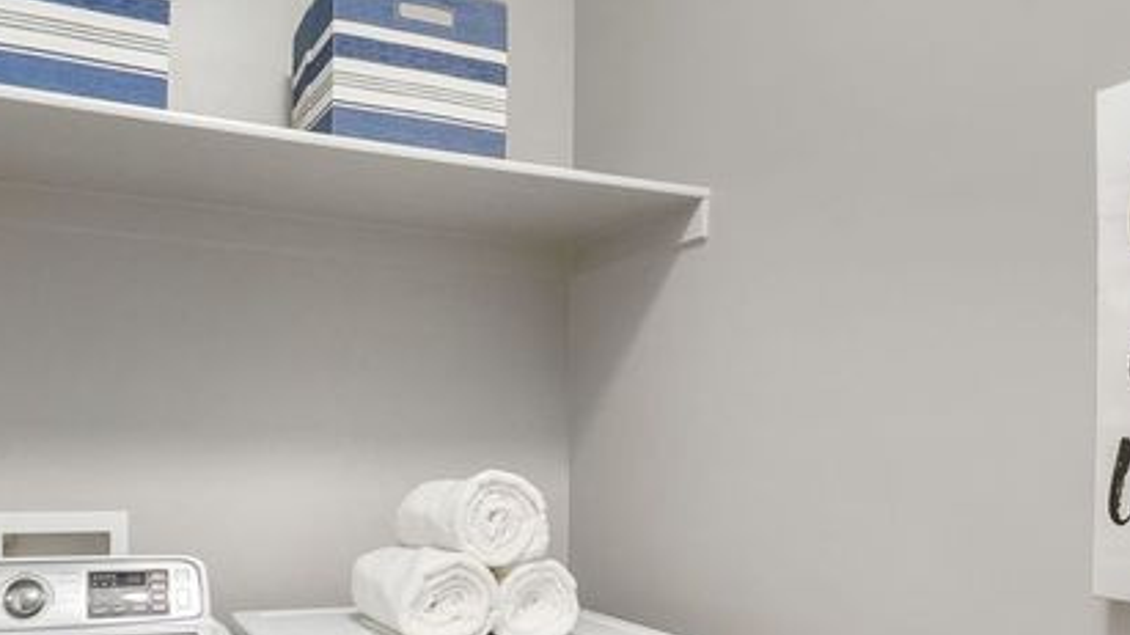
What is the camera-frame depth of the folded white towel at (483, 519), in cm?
178.6
